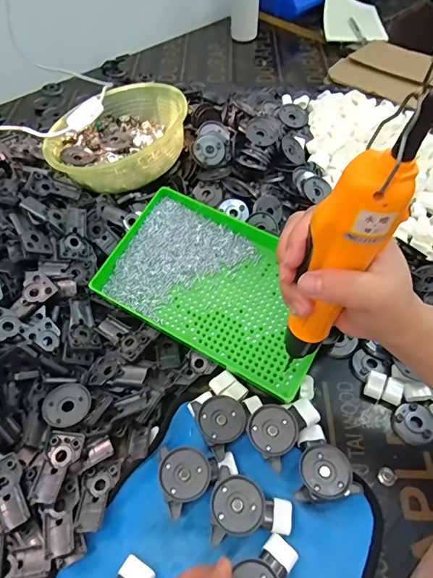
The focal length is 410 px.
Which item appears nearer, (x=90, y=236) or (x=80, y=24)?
(x=90, y=236)

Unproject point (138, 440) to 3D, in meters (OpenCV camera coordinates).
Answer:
(-0.070, 0.135, 0.369)

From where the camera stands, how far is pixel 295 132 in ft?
2.014

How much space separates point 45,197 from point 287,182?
30.6cm

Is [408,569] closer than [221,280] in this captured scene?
Yes

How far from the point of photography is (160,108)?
591 millimetres

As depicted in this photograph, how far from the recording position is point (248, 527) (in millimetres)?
321

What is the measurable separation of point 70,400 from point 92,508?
96 mm

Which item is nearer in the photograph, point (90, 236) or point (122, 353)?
point (122, 353)

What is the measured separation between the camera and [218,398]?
38.5cm

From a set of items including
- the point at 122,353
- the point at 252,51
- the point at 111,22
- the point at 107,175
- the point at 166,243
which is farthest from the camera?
the point at 111,22

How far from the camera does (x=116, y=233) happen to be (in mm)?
506

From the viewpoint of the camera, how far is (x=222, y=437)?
365 millimetres

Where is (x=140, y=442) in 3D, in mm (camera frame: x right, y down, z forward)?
(-67, 136, 366)

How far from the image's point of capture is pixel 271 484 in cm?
35.8

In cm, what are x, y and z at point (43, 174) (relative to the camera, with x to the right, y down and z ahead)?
(-20.9, -13.7, 49.8)

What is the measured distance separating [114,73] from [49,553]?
812 mm

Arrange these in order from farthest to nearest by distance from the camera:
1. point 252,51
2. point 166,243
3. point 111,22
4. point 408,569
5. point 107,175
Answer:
point 111,22
point 252,51
point 107,175
point 166,243
point 408,569

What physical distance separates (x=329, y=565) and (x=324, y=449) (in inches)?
3.34

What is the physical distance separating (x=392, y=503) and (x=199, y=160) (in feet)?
1.395

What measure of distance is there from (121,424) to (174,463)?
0.065 metres

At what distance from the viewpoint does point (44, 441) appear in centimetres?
37.0

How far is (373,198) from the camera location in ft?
0.677
